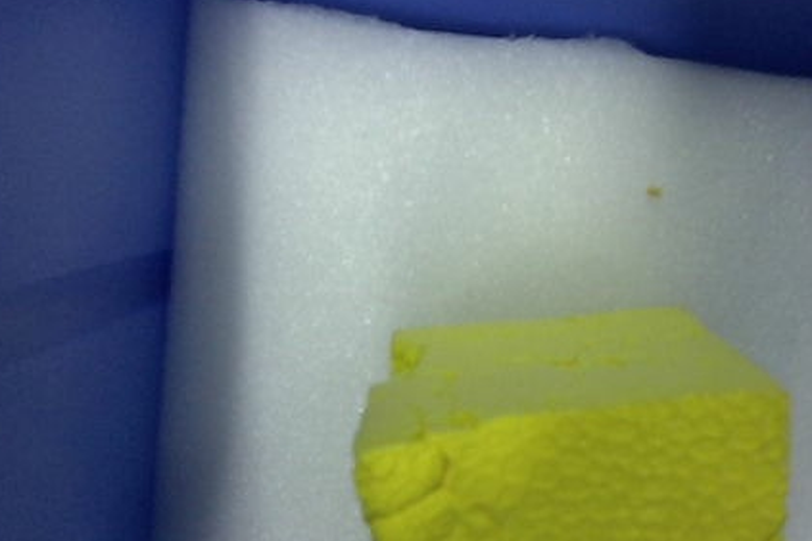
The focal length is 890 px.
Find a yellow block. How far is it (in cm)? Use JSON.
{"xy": [573, 480], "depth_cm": 12.1}
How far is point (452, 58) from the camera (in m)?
0.190
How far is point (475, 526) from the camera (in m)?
0.120
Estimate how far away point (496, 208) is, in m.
0.193
